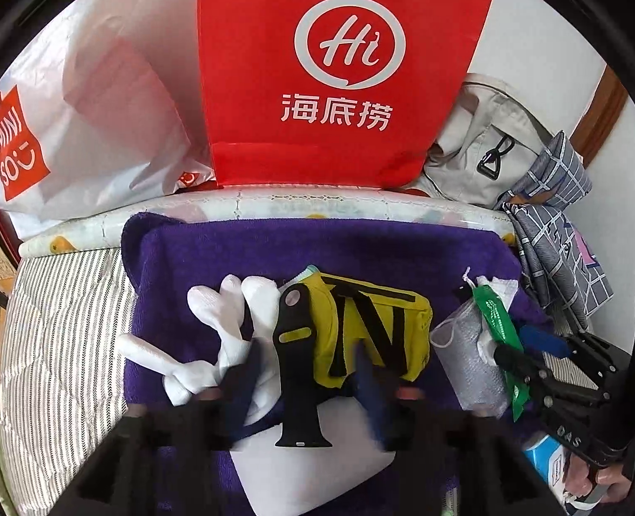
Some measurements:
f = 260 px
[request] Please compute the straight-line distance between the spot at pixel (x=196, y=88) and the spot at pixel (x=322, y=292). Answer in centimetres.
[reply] around 22.8 cm
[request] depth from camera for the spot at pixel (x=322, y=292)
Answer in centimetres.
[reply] around 14.5 cm
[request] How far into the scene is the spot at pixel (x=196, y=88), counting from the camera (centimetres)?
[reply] around 19.1 cm
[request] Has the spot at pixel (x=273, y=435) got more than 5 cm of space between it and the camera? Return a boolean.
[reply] true
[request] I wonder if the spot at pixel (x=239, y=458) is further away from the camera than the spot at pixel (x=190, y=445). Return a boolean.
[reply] true
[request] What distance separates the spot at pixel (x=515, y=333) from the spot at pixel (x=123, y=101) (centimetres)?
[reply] around 37.3 cm
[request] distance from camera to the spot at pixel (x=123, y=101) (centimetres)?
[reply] around 12.5 cm
